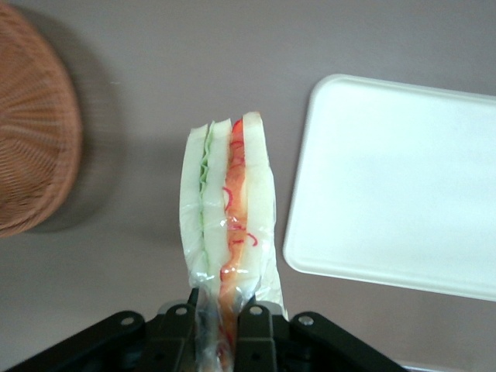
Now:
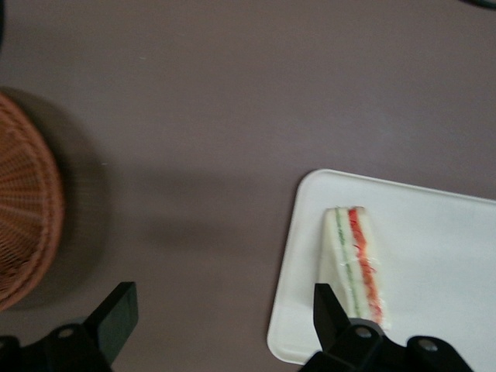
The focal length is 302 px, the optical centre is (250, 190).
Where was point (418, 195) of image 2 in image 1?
[436, 100]
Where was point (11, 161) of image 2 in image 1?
[24, 82]
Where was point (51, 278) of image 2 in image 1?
[75, 201]
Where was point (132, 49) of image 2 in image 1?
out of view
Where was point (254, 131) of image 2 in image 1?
[265, 39]
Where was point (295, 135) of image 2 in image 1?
[308, 41]
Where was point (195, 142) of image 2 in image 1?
[205, 55]
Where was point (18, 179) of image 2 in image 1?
[33, 100]
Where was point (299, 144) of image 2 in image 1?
[312, 51]
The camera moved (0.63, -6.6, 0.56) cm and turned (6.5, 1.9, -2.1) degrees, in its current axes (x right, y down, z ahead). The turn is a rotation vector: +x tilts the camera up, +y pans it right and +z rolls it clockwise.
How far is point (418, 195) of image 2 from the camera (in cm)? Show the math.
In image 1: (436, 100)
Lens distortion: small
Corrected for the turn = (436, 100) rotated by (-6.5, -1.9, 2.1) degrees = (420, 144)
Disparity in y = 144 - 195 = -51 px
Pixels from centre = 144 - 190 = -46 px
Depth = (focal length * move down - pixels from centre * move ahead) / disparity = (302 * (-6.6) - (-46) * 0.56) / (-51) = (-1993.2 - (-25.76)) / (-51) = -1967.44 / (-51) = 38.6 cm
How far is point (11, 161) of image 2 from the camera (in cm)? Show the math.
In image 1: (24, 82)
Lens distortion: small
Corrected for the turn = (24, 82) rotated by (-6.5, -1.9, 2.1) degrees = (20, 109)
Disparity in y = 109 - 161 = -52 px
Pixels from centre = 109 - 190 = -81 px
Depth = (focal length * move down - pixels from centre * move ahead) / disparity = (302 * (-6.6) - (-81) * 0.56) / (-52) = (-1993.2 - (-45.36)) / (-52) = -1947.84 / (-52) = 37.5 cm
